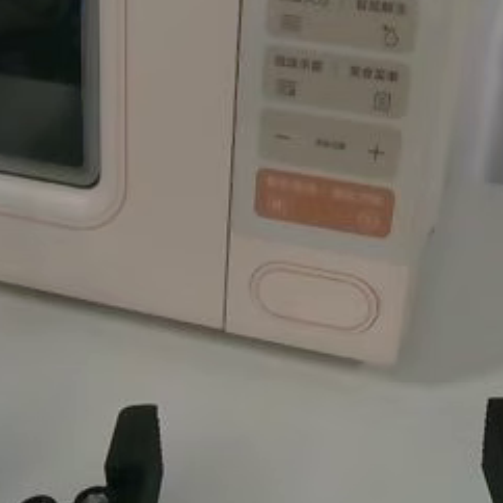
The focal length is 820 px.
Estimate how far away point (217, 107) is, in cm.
33.9
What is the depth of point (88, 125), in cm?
36.5
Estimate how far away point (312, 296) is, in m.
0.359
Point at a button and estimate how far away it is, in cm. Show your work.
Position in the image: (296, 294)
Endpoints: (253, 285), (377, 308)
Size in pixels = √((377 - 253)² + (308 - 285)²) = 126 px
Physical size ≈ 5.6 cm
Depth = focal length × physical size / size in pixels = 820 × 5.6 / 126 = 36.4 cm
